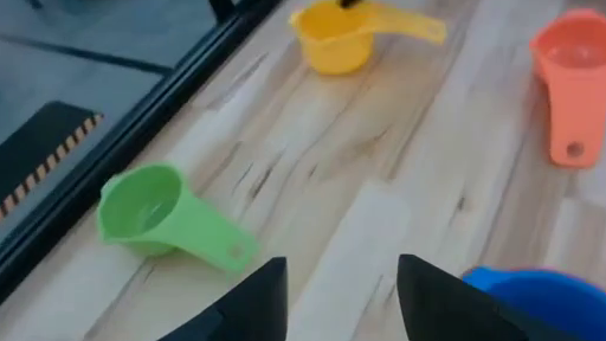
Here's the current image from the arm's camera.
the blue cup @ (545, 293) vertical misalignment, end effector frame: 44 millimeters down
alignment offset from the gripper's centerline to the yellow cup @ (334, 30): 17 millimeters right / 90 millimeters up
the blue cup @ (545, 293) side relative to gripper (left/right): right
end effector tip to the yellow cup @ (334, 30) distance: 328 millimeters
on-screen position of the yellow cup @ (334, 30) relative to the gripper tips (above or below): above
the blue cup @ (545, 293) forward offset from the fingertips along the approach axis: 58 millimeters
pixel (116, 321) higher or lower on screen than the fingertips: lower
